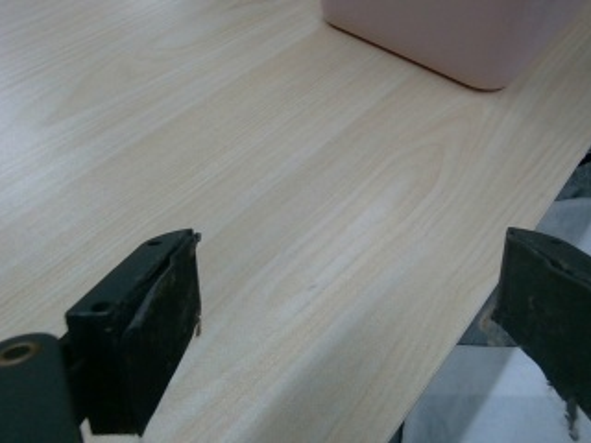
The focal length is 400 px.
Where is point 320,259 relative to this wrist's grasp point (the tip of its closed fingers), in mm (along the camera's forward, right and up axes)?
(62, -5, -9)

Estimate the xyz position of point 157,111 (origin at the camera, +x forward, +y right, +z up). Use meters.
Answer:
(0.237, -0.079, 0.064)

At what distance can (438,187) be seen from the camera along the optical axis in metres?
0.196

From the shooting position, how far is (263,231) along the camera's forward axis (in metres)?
0.185

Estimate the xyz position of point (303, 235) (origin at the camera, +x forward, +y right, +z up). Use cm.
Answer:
(18.3, 0.4, -0.6)

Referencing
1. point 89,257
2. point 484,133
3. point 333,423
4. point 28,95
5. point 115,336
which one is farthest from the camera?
point 28,95

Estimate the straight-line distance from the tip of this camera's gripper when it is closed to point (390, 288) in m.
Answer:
0.061

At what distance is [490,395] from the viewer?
0.684 feet

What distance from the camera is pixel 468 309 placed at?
6.24 inches

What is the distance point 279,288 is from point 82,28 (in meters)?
0.256

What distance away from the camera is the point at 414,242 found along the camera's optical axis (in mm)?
178

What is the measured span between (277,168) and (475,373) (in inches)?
6.14

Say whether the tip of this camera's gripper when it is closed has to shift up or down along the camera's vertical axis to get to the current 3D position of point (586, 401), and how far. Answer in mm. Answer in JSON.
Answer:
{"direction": "down", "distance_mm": 25}

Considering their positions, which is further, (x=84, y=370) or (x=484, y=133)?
(x=484, y=133)

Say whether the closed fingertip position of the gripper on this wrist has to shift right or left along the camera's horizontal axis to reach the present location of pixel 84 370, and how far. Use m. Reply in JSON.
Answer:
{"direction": "left", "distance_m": 0.051}

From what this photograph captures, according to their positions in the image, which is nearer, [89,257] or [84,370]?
[84,370]

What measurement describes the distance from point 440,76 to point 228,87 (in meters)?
0.133

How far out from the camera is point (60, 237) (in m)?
0.188

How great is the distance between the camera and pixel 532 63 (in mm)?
252

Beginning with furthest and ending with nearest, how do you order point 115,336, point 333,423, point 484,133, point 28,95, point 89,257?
point 28,95 > point 484,133 > point 89,257 > point 333,423 > point 115,336

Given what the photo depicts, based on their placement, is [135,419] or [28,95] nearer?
[135,419]

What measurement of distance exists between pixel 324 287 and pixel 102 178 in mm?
127

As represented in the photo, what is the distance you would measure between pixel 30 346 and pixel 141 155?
165 mm

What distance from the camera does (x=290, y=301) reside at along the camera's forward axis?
0.164m

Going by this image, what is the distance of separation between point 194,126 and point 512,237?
0.184 meters

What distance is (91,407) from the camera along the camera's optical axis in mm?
70

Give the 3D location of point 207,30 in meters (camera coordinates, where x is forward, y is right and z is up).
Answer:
(0.289, -0.062, 0.136)
